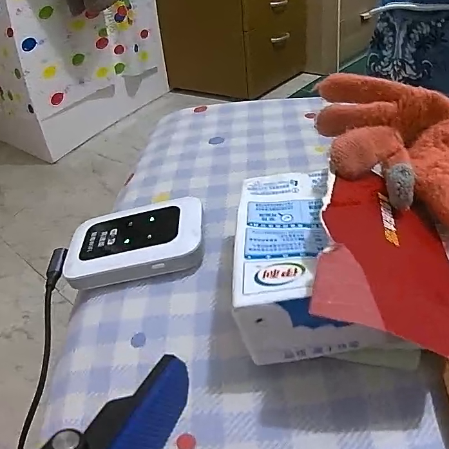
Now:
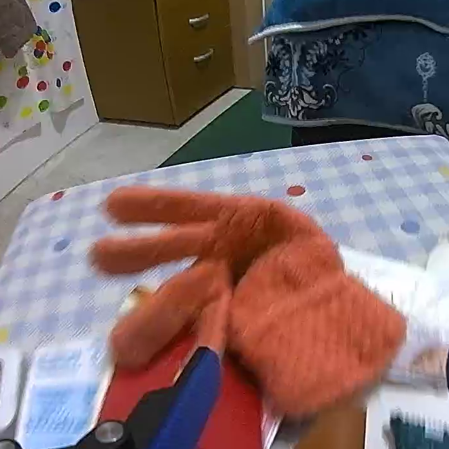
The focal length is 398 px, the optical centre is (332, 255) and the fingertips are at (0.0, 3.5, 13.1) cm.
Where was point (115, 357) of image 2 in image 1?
[337, 172]
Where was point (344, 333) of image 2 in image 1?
out of view
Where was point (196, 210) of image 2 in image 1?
[387, 93]
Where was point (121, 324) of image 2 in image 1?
[344, 148]
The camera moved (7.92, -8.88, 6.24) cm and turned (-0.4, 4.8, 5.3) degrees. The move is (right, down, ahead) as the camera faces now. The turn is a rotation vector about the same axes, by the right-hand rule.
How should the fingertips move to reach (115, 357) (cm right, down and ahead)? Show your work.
In image 1: (337, 172)
Lens distortion: too large to triangulate
Estimated depth ≈ 14.7 cm
Right of the camera ≈ -9.2 cm
Down from the camera ≈ 4.3 cm
Offset = (right, down, depth) - fingertips = (-9.2, 4.3, 14.7) - (0.0, 3.5, 13.1) = (-9.2, 0.8, 1.6) cm
Between the fingers? no
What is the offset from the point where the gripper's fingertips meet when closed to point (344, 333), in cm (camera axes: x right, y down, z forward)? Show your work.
In image 1: out of view, so can't triangulate
Estimated depth ≈ 16.8 cm
Right of the camera = (x - centre x) · depth / focal length = (344 - 332) · 16.8 / 398 = 0.5 cm
Down from the camera = (y - centre y) · depth / focal length = (333 - 255) · 16.8 / 398 = 3.3 cm
Offset = (right, down, depth) - fingertips = (0.5, 3.3, 16.8) - (0.0, 3.5, 13.1) = (0.5, -0.2, 3.7) cm
Between the fingers? no
